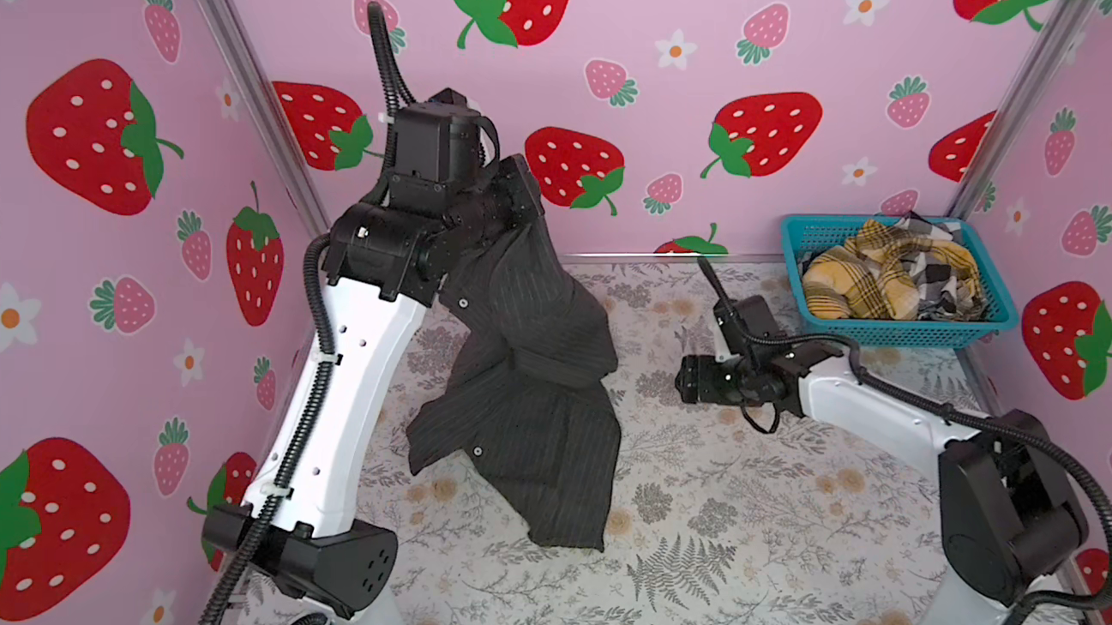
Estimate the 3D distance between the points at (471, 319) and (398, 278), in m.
0.408
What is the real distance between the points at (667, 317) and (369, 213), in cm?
74.0
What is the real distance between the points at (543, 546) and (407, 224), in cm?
56.6
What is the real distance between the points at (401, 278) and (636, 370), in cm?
66.3
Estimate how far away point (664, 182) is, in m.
1.143
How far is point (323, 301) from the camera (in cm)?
45.5
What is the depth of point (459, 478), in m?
0.943
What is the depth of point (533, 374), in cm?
100.6
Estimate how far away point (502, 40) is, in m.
0.926
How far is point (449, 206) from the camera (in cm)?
52.8
